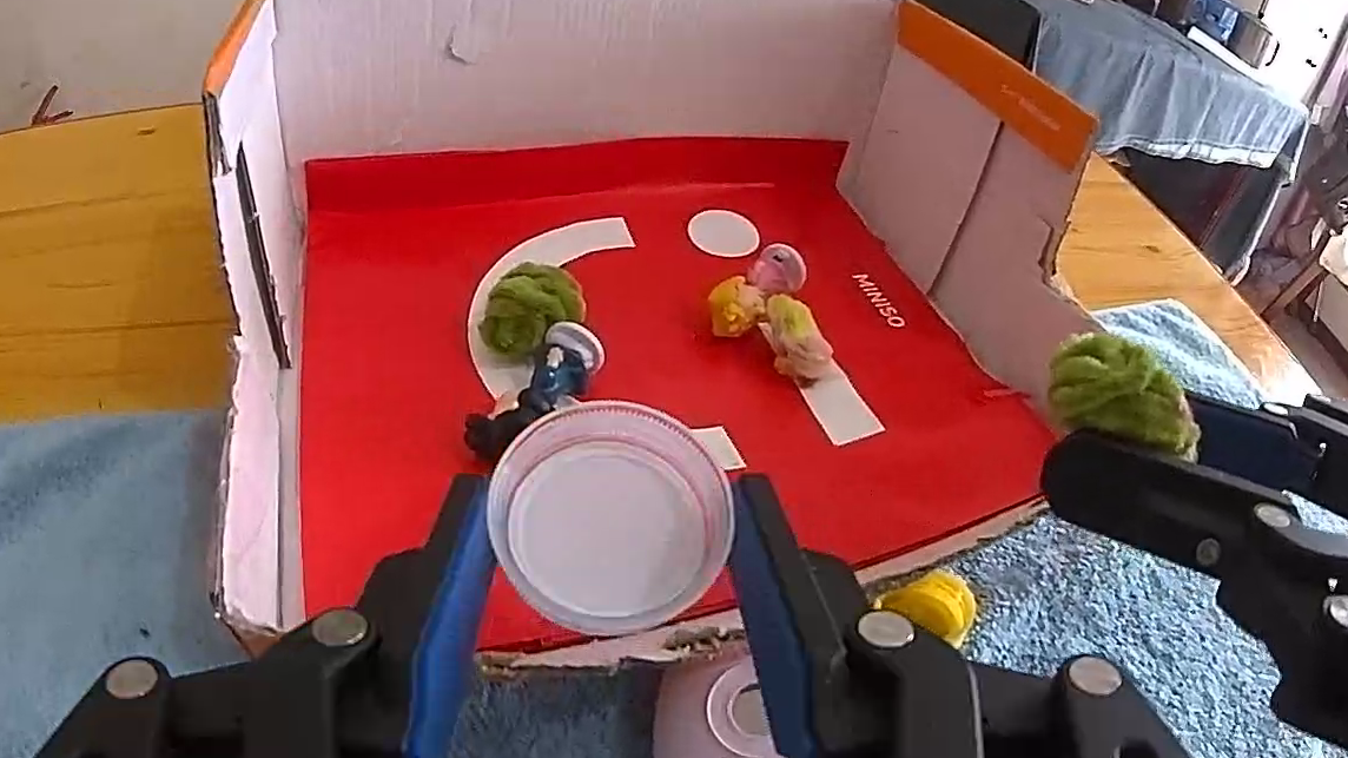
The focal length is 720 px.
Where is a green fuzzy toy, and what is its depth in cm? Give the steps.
Location: (529, 305)
Opposite edges: (481, 337), (572, 278)
Size in pixels = sqrt((572 - 481)^2 + (337 - 278)^2) = 108 px
Physical size ≈ 3.6 cm
Depth = focal length * physical size / size in pixels = 720 * 3.6 / 108 = 24.0 cm
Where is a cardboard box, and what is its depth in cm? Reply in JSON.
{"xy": [609, 34], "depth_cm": 28.2}
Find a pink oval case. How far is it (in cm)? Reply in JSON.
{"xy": [722, 742], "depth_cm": 14.0}
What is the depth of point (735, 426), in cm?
23.5
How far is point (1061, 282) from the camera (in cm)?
23.9
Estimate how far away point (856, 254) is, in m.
0.32
